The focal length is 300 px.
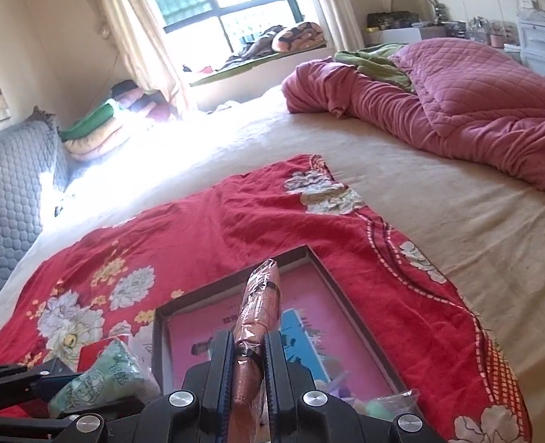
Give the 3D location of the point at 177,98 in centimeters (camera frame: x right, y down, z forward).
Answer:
(-81.1, -111.3, 246.2)

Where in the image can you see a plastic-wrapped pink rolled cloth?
[260,313]

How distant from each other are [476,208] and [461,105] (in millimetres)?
278

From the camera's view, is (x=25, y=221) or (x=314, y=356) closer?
(x=314, y=356)

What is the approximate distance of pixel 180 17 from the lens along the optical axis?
290.7 centimetres

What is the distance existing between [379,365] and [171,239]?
18.86 inches

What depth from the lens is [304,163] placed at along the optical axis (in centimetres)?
69.5

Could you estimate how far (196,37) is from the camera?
3051mm

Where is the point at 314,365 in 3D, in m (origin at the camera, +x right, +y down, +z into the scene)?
(0.044, 0.143, 0.282)

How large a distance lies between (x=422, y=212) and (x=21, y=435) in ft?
1.698

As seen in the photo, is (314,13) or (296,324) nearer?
(296,324)

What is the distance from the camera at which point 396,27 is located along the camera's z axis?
7.923ft

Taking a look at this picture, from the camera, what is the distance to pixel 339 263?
39.2cm

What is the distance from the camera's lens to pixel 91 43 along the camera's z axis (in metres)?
2.146

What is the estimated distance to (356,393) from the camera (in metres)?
0.242

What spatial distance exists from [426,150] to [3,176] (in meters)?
1.633

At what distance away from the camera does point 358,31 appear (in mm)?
2528

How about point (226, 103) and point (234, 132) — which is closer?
point (234, 132)
